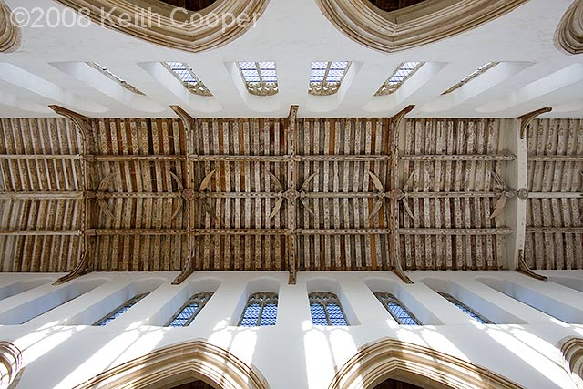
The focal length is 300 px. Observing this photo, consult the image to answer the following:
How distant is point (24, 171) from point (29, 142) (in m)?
0.97

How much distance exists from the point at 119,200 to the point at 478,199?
11.4 metres

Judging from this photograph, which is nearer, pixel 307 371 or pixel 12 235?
pixel 307 371

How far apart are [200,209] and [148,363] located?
5.20m

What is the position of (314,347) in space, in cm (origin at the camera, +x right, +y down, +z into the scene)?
(39, 260, 502)

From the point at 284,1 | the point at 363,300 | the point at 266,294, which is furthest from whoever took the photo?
the point at 266,294

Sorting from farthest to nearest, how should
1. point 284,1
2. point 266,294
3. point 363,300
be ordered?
1. point 266,294
2. point 363,300
3. point 284,1

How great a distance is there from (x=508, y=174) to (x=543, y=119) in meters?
1.80

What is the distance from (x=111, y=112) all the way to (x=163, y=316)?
5576 mm

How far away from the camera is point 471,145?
29.9ft

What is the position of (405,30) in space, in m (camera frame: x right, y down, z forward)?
(1.88, -2.70, 4.88)

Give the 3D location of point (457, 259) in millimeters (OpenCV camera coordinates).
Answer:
(5211, 2027, 9281)

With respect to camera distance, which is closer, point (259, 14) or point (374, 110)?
point (259, 14)

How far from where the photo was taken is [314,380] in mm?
4375

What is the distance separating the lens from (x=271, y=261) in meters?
9.32

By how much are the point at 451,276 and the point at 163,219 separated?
898 centimetres

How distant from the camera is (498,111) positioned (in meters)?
7.93

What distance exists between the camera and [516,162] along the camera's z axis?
8.88 m

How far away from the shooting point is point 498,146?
9.12 metres

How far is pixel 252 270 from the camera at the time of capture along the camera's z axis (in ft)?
30.3

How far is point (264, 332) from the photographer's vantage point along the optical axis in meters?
5.44

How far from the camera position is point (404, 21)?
16.0 feet

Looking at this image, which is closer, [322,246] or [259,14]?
[259,14]
